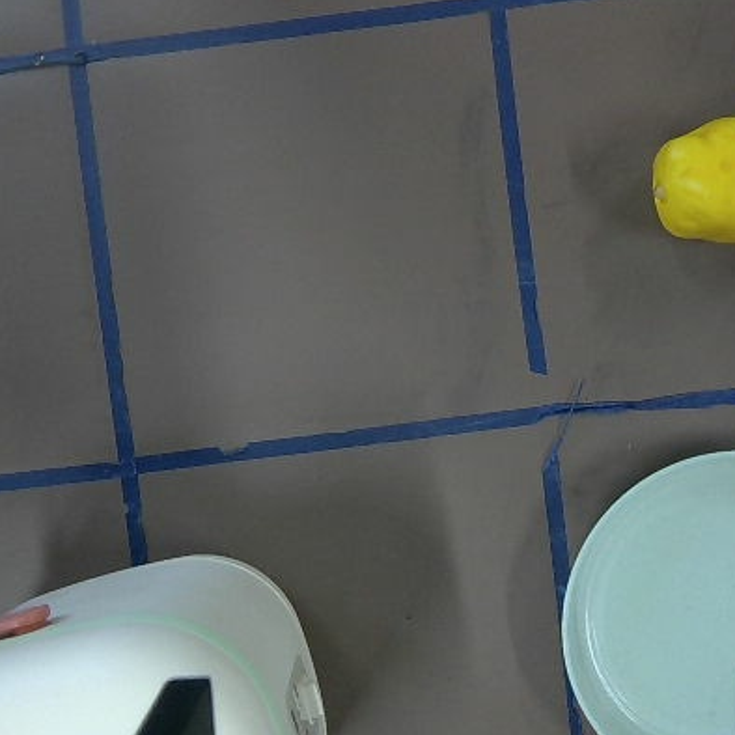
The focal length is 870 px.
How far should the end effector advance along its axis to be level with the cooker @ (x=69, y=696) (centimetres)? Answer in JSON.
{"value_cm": 15.9}
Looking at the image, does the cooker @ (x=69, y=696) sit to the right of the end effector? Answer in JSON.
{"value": false}
